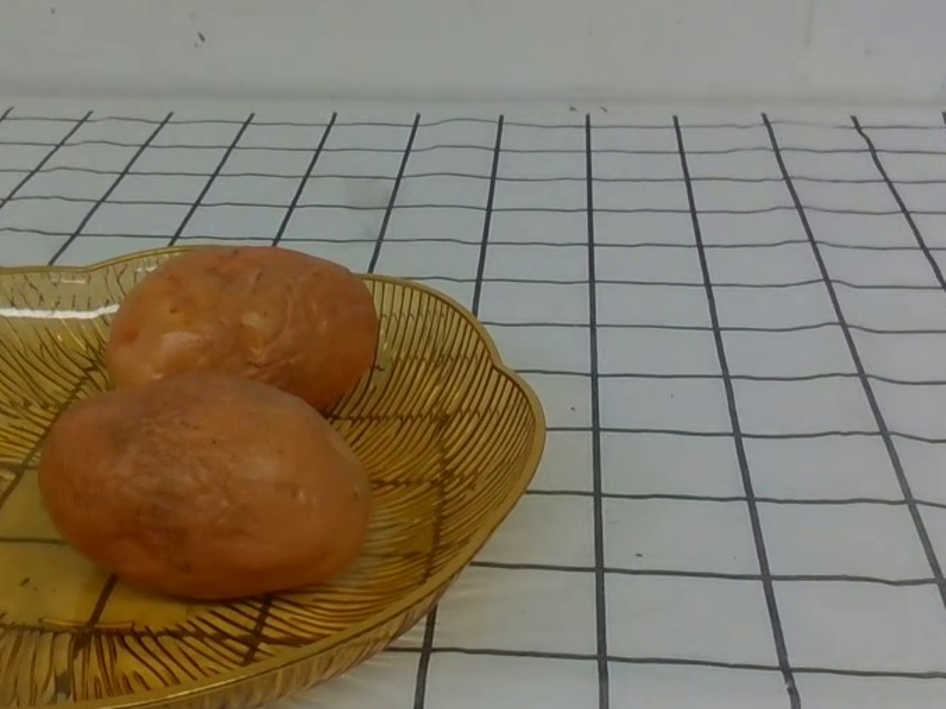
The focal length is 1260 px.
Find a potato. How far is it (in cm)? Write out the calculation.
Pixel: (201, 479)
Opposite edges: (41, 487), (369, 487)
Size in the image = 369 − 41 = 328 px
Physical size ≈ 8.9 cm
Distance from the camera = focal length × physical size ÷ size in the image = 1260 × 8.9 ÷ 328 = 34.2 cm
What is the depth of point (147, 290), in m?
0.411
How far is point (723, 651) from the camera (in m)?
0.344
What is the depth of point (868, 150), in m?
0.661
